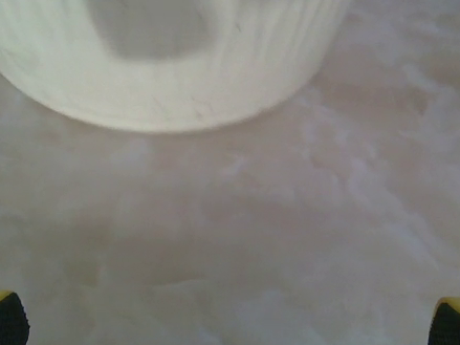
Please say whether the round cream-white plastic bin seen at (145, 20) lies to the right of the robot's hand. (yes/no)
no
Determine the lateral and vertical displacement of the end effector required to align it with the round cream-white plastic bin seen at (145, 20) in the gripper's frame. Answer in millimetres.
30 millimetres left, then 54 millimetres up
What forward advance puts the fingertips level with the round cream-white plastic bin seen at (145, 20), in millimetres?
about 87 millimetres
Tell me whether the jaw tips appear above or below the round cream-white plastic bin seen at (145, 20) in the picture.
below
